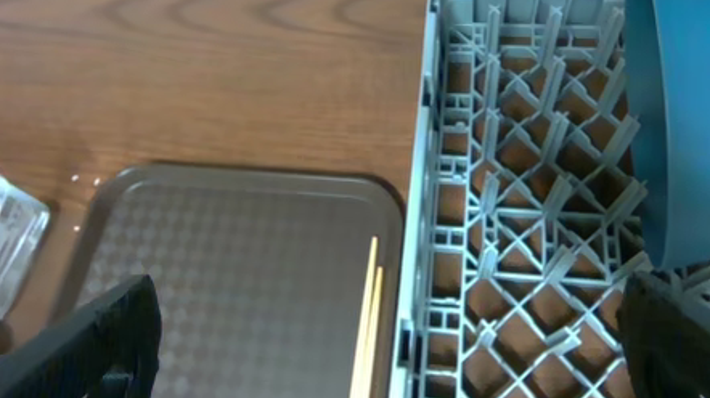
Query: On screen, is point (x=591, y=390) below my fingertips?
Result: Yes.
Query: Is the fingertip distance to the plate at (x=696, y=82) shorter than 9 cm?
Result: No.
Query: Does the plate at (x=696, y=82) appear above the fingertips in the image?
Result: Yes.
